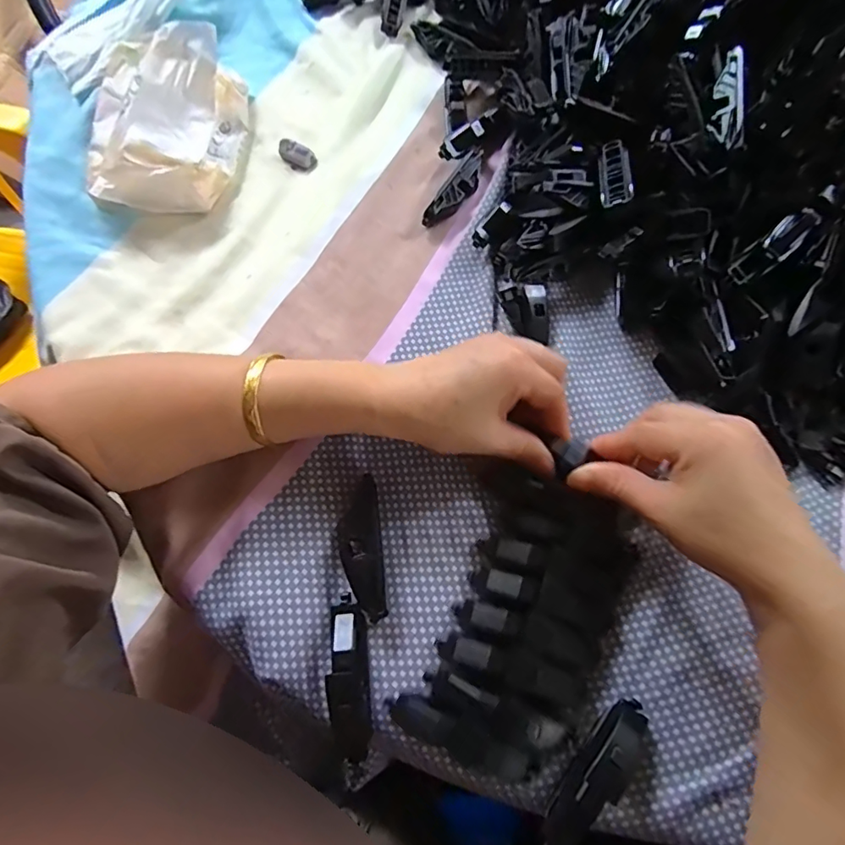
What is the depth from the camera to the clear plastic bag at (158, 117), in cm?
38.3
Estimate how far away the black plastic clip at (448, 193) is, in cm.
37.8
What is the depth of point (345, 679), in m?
0.25
